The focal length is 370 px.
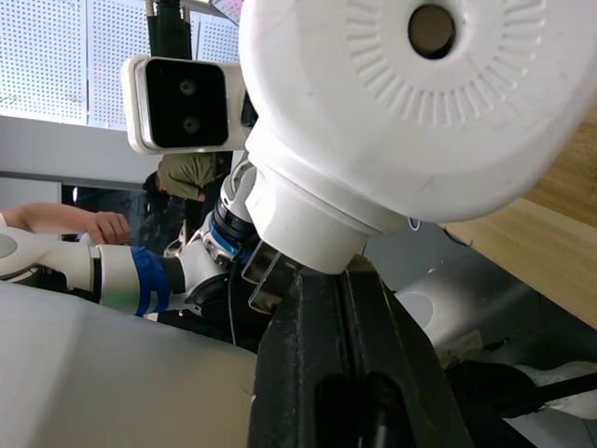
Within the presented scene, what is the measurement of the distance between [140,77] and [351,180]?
14.6 centimetres

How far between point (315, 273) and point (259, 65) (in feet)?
0.136

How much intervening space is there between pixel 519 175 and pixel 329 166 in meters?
0.031

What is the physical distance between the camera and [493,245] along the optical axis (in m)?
0.307

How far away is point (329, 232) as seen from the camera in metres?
0.069

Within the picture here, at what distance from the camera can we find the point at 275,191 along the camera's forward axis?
68 millimetres

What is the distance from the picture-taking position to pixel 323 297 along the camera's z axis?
0.071m

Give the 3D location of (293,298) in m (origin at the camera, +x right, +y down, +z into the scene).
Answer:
(-0.001, 0.014, 0.071)

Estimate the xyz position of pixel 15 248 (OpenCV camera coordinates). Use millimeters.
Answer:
(-223, 17, 284)

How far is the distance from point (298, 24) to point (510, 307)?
375mm

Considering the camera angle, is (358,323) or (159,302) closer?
(358,323)

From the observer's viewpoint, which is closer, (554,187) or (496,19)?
(496,19)

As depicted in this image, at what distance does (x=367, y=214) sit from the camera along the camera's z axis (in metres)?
0.066

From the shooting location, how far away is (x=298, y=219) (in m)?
0.069

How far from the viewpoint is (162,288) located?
353 mm

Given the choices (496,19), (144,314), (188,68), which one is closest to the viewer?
(496,19)

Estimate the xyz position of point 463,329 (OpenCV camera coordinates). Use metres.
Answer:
(0.161, 0.100, 0.353)

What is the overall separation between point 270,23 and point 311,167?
0.078 ft

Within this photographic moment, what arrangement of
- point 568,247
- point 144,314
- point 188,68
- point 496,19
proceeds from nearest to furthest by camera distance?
point 496,19 → point 188,68 → point 568,247 → point 144,314

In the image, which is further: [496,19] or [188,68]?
[188,68]

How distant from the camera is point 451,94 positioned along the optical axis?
59 mm

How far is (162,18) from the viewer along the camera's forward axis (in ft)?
0.581

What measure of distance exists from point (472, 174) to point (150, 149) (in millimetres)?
159
